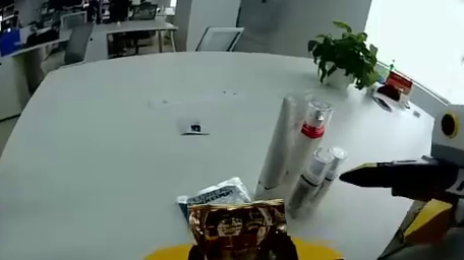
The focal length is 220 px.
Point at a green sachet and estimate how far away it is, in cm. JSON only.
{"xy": [214, 194], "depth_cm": 34.1}
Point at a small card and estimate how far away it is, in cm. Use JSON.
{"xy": [192, 127], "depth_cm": 48.6}
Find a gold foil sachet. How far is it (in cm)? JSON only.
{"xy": [238, 243], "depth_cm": 12.4}
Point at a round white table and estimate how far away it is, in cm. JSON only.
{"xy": [83, 146], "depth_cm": 36.9}
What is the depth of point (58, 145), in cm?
35.0
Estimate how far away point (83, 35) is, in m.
1.386
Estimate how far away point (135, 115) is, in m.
0.497
